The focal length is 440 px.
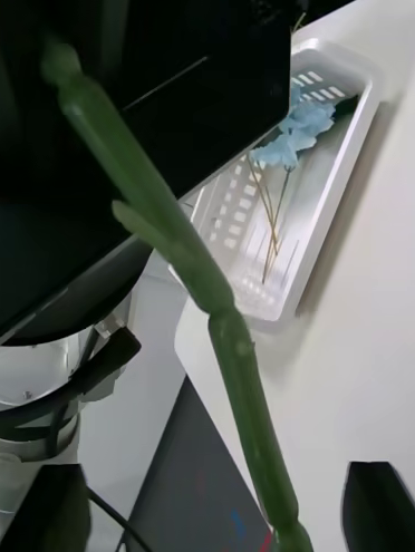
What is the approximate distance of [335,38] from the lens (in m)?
0.709

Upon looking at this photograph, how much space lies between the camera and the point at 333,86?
0.585 metres

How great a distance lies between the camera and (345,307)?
51.2 centimetres

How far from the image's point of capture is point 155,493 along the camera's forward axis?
8.967ft

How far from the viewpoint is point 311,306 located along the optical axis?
22.48 inches

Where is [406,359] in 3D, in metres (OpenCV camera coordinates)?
(0.187, 0.078, 0.415)

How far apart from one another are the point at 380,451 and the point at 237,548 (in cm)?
174.1

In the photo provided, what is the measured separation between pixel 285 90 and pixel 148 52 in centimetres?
2.8

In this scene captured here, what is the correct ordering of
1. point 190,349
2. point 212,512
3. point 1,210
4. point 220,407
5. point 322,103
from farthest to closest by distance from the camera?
point 212,512 → point 190,349 → point 220,407 → point 322,103 → point 1,210

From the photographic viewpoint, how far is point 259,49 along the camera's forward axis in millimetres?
85

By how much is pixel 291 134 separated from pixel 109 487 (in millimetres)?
2830

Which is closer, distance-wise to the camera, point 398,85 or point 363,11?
point 398,85

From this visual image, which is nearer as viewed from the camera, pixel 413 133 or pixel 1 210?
pixel 1 210

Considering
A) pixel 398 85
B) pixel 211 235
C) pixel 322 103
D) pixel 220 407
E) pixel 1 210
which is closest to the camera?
pixel 1 210

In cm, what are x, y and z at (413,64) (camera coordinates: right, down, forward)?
(24.9, -25.7, 51.8)

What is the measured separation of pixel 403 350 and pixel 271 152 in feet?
1.034

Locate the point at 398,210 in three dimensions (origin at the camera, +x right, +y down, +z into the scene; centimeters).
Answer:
(20.9, -7.2, 47.6)

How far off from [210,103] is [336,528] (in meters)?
0.467

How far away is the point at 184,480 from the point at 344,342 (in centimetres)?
222.4

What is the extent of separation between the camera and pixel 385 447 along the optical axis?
40.9cm

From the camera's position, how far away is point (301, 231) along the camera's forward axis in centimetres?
62.8

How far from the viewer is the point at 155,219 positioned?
7.1 cm

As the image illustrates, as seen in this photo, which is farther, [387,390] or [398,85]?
[398,85]
